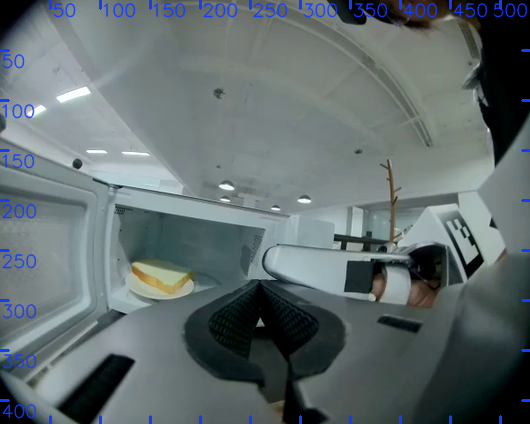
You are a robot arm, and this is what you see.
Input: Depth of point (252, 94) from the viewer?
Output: It's roughly 213 centimetres from the lens.
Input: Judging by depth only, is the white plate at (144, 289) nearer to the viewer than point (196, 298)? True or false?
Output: false
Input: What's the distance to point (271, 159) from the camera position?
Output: The depth is 410 centimetres.
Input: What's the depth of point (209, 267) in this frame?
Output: 42 centimetres.
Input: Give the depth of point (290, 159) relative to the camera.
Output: 401 centimetres from the camera.
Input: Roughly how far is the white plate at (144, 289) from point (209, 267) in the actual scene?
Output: It comes to 25 centimetres.
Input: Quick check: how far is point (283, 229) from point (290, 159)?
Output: They're about 418 centimetres apart.
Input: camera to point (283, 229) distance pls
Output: Roughly 25 centimetres.
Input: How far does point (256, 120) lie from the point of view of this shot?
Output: Roughly 277 centimetres from the viewpoint.
